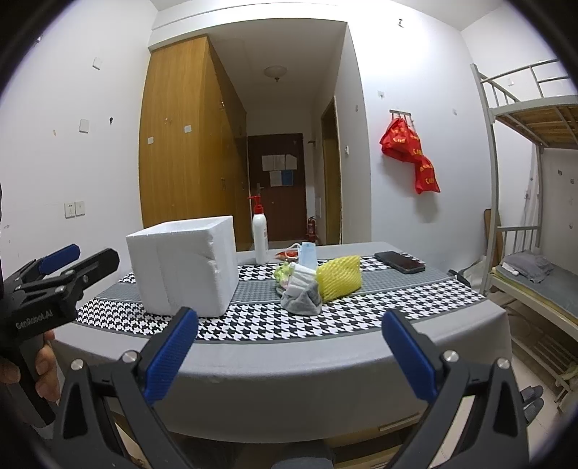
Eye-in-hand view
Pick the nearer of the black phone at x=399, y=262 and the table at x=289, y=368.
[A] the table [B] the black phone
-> [A]
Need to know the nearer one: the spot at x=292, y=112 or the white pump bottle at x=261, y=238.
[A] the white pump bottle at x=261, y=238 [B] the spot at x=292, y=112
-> [A]
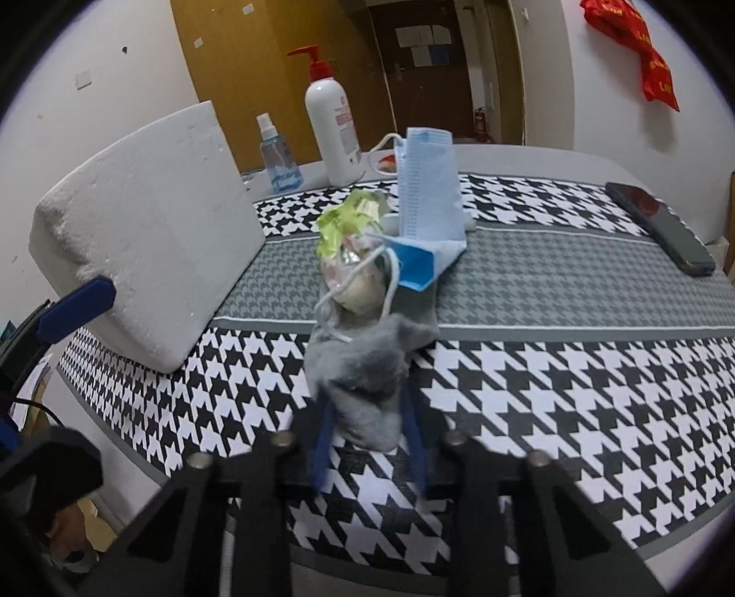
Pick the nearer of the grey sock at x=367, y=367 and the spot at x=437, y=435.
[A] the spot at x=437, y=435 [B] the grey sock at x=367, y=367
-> [A]
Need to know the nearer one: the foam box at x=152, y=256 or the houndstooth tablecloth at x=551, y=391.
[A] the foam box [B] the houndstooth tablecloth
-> [B]
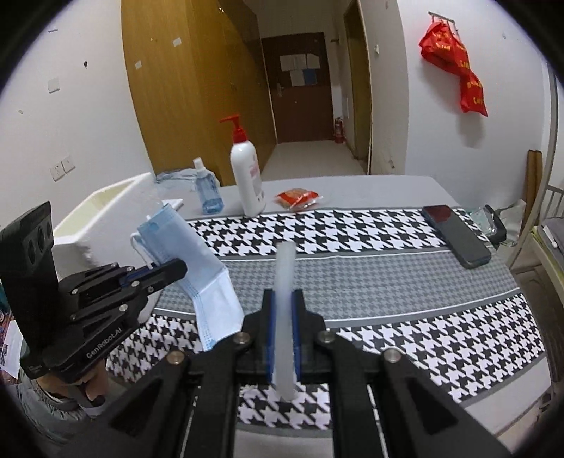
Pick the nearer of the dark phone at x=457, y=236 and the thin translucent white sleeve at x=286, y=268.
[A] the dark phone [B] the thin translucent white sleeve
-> [B]
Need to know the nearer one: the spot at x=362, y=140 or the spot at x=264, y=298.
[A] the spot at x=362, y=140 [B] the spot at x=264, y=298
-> [B]
